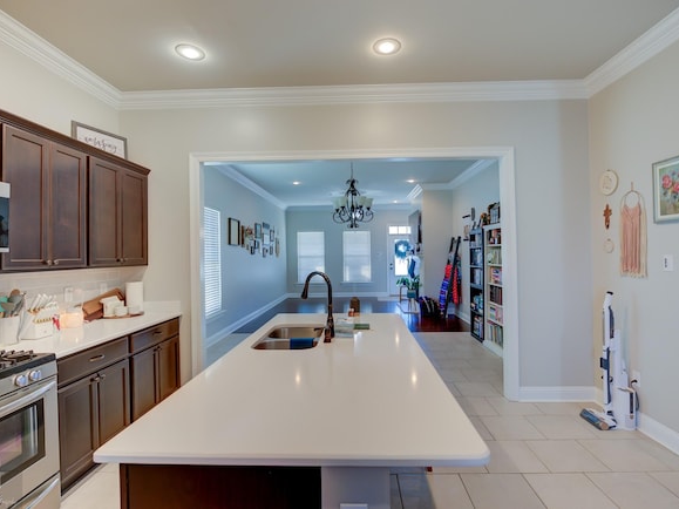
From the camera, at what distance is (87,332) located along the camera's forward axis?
2366 millimetres

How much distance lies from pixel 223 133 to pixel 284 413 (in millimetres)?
2873

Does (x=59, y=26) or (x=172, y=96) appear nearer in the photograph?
(x=59, y=26)

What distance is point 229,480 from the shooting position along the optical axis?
3.33 ft

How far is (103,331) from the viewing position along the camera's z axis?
240cm

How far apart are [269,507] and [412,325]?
226 inches

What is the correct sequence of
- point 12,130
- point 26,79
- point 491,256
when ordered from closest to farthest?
point 12,130, point 26,79, point 491,256

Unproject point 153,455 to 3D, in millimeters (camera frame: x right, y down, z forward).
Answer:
(-511, 550, 933)

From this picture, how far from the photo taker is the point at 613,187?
299cm

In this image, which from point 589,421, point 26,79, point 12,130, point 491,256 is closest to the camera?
point 12,130

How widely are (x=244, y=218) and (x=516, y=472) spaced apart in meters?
5.90

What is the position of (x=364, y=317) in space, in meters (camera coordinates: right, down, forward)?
(0.20, 0.51, 2.84)

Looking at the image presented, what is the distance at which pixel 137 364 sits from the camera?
2.57 metres

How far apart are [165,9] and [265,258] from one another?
661cm

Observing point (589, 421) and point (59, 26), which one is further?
point (589, 421)

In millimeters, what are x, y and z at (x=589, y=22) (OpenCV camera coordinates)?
(1699, -1578, 2406)

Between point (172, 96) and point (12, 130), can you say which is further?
point (172, 96)

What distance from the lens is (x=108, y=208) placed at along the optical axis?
274cm

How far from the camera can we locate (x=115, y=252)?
2813 mm

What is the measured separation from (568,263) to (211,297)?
182 inches

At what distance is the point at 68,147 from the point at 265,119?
1.60 metres

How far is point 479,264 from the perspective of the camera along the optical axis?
560 cm

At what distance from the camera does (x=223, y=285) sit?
5751mm
